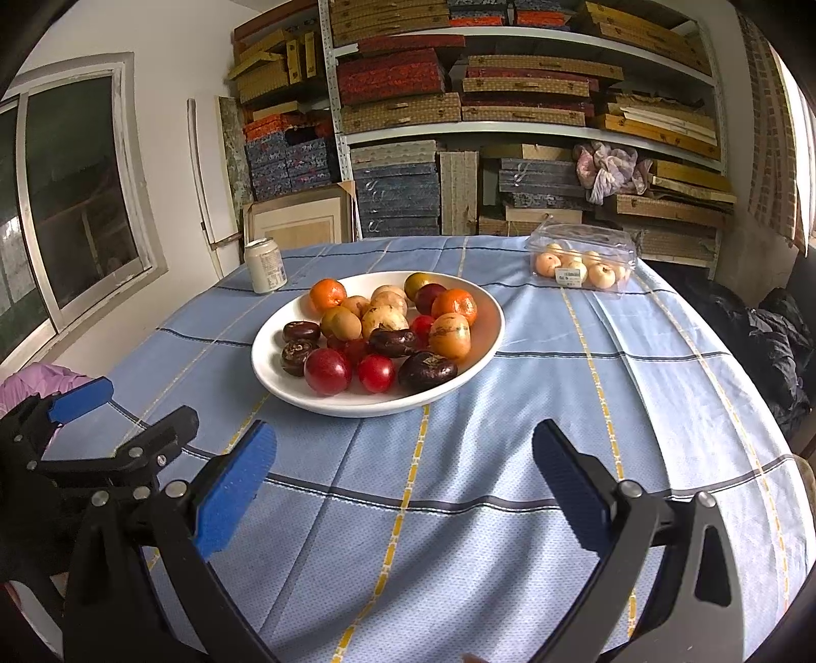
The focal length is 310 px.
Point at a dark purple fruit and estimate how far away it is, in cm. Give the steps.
Location: (296, 351)
Opposite edges: (287, 372), (305, 340)
Size in pixels = sqrt((305 - 287)^2 + (372 - 340)^2) = 37 px
Physical size ≈ 3.5 cm
Distance = focal length * physical size / size in pixels = 310 * 3.5 / 37 = 29.3 cm
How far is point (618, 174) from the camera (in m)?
0.915
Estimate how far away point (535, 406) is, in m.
0.237
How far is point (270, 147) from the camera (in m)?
1.348
